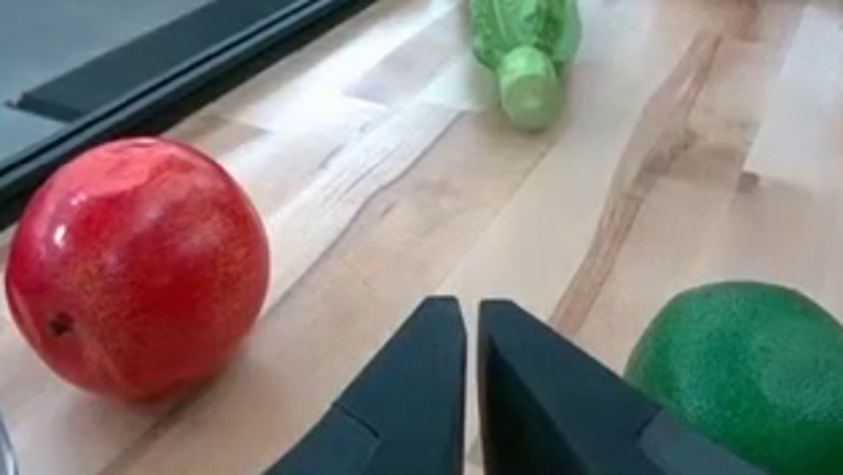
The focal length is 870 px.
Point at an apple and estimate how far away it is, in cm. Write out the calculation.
Pixel: (140, 261)
Opposite edges: (65, 380), (212, 159)
Apparent size = sqrt((212 - 65)^2 + (380 - 159)^2) = 265 px
Physical size: about 8.2 cm
Distance from the camera = focal length * physical size / apparent size = 870 * 8.2 / 265 = 26.9 cm
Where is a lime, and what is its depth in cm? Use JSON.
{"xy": [761, 393], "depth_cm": 20.8}
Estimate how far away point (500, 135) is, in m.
0.450
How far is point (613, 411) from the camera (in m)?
0.074
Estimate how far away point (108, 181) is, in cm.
26.3
